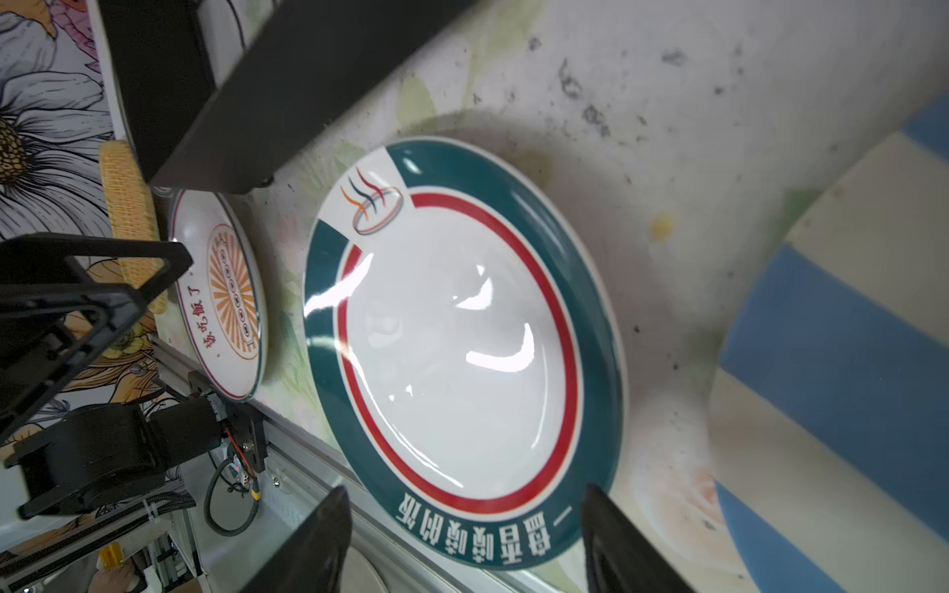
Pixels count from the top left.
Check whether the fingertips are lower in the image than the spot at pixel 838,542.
no

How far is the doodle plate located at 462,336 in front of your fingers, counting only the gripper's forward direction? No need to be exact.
8 cm

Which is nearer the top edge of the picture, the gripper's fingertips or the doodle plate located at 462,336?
the doodle plate located at 462,336

